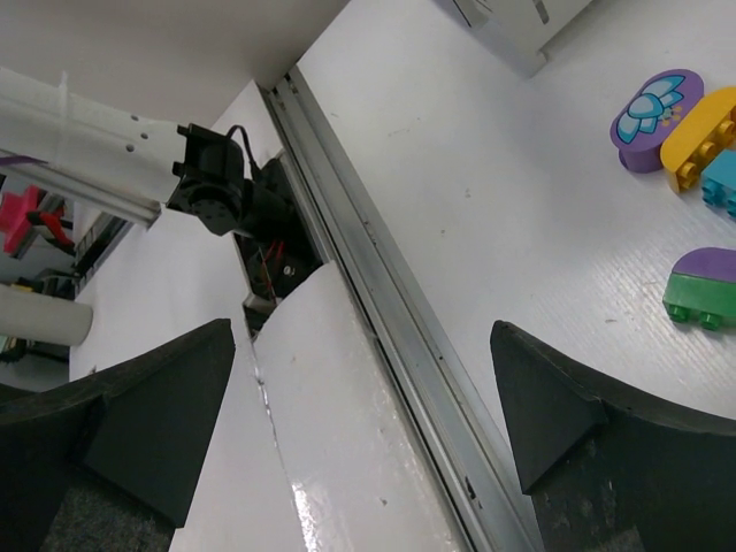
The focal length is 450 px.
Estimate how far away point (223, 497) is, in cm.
48.3
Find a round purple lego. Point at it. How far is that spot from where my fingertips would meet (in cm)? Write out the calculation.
Where the fingertips would meet: at (360, 330), depth: about 14.9 cm
Round purple lego: at (668, 97), depth: about 29.2 cm
Forward = object depth - fingertip depth = 29.2 - 14.9 = 14.3 cm
Right of the fingertips: about 19.6 cm
Down from the fingertips: about -13.4 cm
Straight-line distance = sqrt(forward^2 + right^2 + down^2) = sqrt(14.3^2 + 19.6^2 + (-13.4)^2) = 27.7 cm
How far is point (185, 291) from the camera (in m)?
0.65
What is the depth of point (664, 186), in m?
0.31
